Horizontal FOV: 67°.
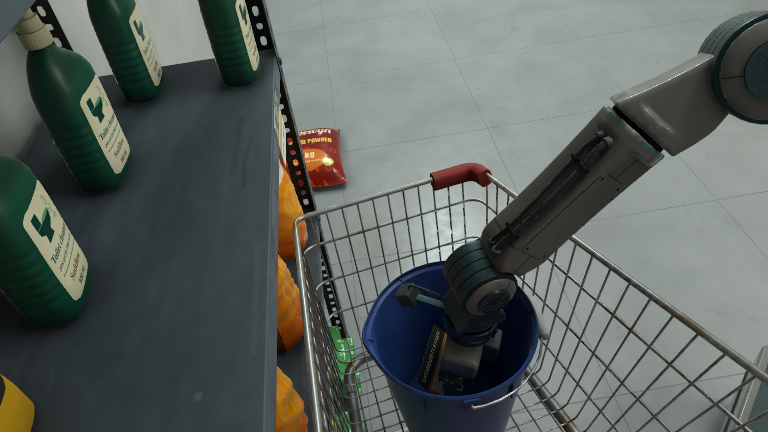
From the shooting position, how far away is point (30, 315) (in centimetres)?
53.7

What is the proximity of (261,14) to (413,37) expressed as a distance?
216.9 centimetres

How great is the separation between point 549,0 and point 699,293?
6.681 ft

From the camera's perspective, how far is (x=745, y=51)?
0.51 meters

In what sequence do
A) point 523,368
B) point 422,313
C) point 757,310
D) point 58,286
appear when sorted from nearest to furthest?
point 58,286 → point 523,368 → point 422,313 → point 757,310

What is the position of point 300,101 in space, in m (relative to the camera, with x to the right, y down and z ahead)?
(-0.377, -0.517, 2.627)

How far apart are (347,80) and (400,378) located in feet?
6.67

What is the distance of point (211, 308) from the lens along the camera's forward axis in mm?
555

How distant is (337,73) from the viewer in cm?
278.2

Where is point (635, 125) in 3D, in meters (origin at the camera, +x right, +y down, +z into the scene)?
(0.244, -0.088, 0.563)

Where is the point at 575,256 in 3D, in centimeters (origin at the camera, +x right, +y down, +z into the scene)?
(58.4, 12.3, 177.2)

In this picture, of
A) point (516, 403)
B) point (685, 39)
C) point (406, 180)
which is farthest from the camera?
point (685, 39)

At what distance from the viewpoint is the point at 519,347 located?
82.3 centimetres

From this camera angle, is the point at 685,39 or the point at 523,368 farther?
the point at 685,39

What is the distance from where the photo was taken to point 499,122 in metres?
2.34

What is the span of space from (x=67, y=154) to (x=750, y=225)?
186.8 centimetres

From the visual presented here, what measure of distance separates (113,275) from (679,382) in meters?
1.35

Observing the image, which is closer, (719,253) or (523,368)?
(523,368)

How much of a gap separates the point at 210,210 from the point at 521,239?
13.74 inches

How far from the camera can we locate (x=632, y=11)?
2.92 metres

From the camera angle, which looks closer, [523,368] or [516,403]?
[523,368]

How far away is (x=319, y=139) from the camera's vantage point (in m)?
2.24

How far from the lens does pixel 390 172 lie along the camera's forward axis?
7.134 ft
